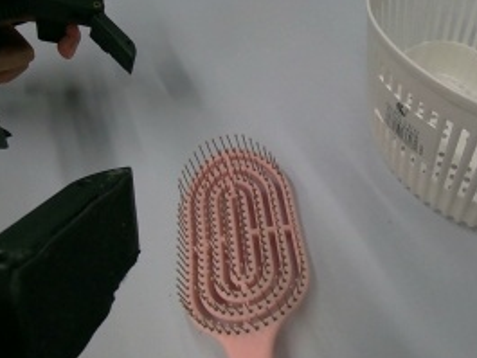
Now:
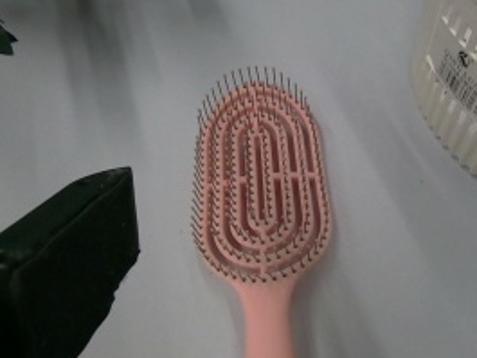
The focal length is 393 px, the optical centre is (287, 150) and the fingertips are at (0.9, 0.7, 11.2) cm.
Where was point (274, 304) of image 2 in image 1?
[258, 353]
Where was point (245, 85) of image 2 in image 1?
[220, 152]
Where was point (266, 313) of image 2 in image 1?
out of view
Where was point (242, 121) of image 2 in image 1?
[219, 185]
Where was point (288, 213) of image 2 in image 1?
[267, 265]
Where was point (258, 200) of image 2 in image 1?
[238, 256]
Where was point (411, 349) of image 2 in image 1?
out of view
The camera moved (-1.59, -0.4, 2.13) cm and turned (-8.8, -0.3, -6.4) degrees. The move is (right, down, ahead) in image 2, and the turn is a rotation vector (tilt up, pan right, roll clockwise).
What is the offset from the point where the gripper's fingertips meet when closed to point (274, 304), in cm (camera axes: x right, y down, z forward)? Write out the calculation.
Same point in image 1: (258, 353)
Lens distortion: small
Corrected for the turn = (258, 353) rotated by (8.8, 0.3, 6.4) degrees = (244, 278)
Parallax in x = 244 - 274 = -30 px
Pixels from centre = 244 - 287 = -43 px
Depth = (focal length * move right - pixels from centre * move ahead) / parallax = (393 * (-1.59) - (-43) * 2.13) / (-30) = (-624.87 - (-91.59)) / (-30) = -533.28 / (-30) = 17.8 cm
Right of the camera = (x - centre x) * depth / focal length = (274 - 287) * 17.8 / 393 = -0.6 cm
Down from the camera = (y - centre y) * depth / focal length = (304 - 150) * 17.8 / 393 = 7.0 cm
Offset = (right, down, depth) - fingertips = (-0.6, 7.0, 17.8) - (0.9, 0.7, 11.2) = (-1.5, 6.3, 6.6) cm
If I closed now, would that point be between the fingertips? no
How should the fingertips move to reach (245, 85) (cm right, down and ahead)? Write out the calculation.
Same point in image 1: (220, 152)
Lens distortion: small
Corrected for the turn = (220, 152) rotated by (8.8, 0.3, 6.4) degrees = (225, 84)
Parallax in x = 225 - 245 = -20 px
Pixels from centre = 225 - 287 = -62 px
Depth = (focal length * move right - pixels from centre * move ahead) / parallax = (393 * (-1.59) - (-62) * 2.13) / (-20) = (-624.87 - (-132.06)) / (-20) = -492.81 / (-20) = 24.6 cm
Right of the camera = (x - centre x) * depth / focal length = (245 - 287) * 24.6 / 393 = -2.6 cm
Down from the camera = (y - centre y) * depth / focal length = (85 - 150) * 24.6 / 393 = -4.1 cm
Offset = (right, down, depth) - fingertips = (-2.6, -4.1, 24.6) - (0.9, 0.7, 11.2) = (-3.5, -4.8, 13.4) cm
If I closed now, would that point be between the fingertips? no
